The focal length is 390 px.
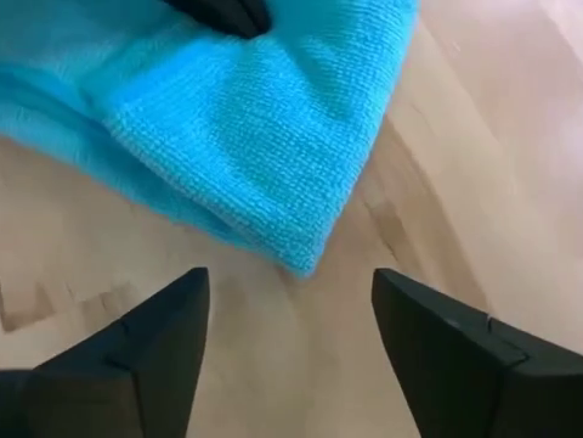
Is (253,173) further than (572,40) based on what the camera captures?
No

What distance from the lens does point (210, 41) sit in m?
0.128

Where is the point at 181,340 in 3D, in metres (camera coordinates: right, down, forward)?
(-0.021, 0.023, 0.075)

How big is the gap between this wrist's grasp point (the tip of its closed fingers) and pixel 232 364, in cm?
3.4

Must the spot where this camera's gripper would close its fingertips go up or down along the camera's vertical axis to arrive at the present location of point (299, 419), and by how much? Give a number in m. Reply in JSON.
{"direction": "down", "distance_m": 0.040}

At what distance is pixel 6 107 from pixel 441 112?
0.150m

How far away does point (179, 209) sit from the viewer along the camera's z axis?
0.402 ft

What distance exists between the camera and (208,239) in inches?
5.01

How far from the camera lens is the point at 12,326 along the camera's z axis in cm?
11.8

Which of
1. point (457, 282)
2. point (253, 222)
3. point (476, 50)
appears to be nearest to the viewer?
point (253, 222)

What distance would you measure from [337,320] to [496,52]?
11.3 cm

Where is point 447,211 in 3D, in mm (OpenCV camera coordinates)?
(51, -3, 133)

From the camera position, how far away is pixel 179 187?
0.109 m

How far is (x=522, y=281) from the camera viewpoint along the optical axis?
0.420ft

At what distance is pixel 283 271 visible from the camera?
126mm

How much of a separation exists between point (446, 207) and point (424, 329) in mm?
61

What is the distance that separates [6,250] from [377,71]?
13.1cm

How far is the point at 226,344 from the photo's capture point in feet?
0.392

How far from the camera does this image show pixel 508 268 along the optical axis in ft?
0.422

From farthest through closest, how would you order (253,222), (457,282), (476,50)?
(476,50) > (457,282) > (253,222)

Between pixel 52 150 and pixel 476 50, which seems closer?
pixel 52 150

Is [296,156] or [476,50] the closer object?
[296,156]

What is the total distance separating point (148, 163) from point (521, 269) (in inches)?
4.65

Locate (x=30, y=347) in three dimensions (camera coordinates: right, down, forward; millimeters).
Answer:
(-81, 40, 117)

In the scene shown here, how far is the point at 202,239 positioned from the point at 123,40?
0.076m

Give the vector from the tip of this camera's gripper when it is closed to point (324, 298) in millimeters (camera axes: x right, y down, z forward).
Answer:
(7, 6, 15)

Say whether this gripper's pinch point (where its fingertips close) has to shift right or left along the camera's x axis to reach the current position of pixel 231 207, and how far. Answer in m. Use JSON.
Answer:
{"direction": "left", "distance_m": 0.019}
